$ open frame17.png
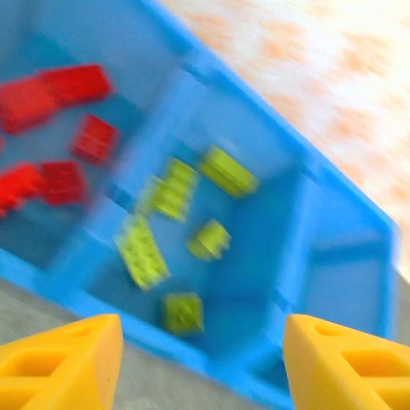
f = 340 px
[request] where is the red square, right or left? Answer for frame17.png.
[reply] Left.
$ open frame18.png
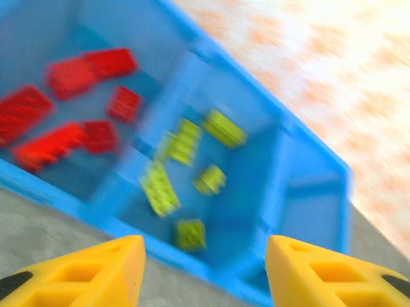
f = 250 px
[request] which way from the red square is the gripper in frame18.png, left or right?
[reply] Right.
